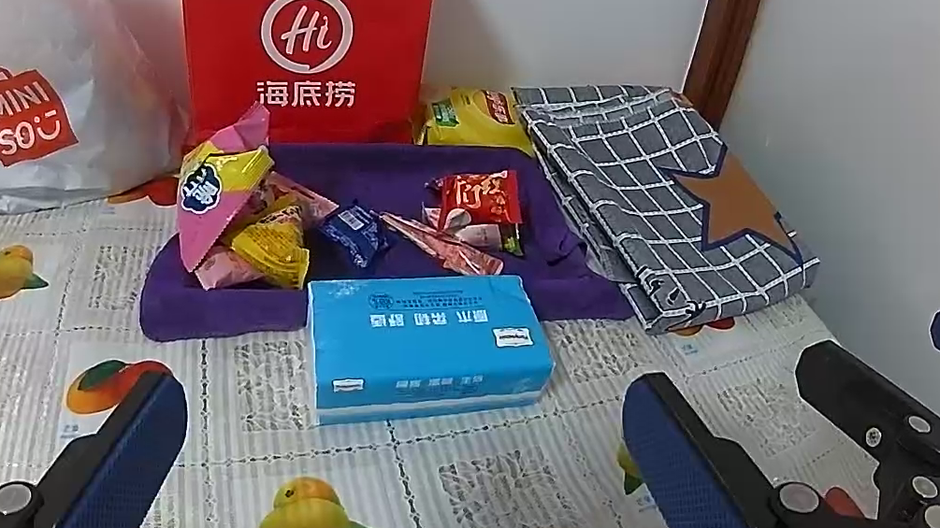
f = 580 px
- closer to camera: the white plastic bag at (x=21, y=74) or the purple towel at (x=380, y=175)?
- the white plastic bag
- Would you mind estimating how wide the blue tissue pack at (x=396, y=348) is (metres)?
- 0.092 metres
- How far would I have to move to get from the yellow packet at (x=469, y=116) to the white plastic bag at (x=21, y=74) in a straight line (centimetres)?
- 45.7 centimetres
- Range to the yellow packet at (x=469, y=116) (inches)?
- 24.7 inches
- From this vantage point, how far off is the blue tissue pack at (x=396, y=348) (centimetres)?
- 34.9 centimetres
